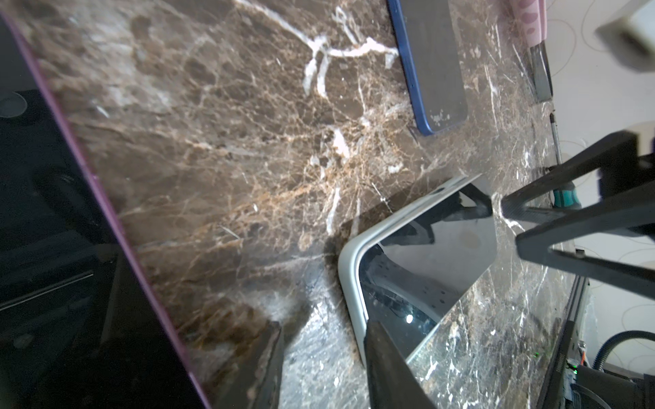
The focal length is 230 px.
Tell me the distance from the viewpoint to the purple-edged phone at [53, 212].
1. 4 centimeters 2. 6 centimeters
2
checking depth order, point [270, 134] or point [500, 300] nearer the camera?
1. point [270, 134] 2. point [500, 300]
1
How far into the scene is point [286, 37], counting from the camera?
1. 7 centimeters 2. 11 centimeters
2
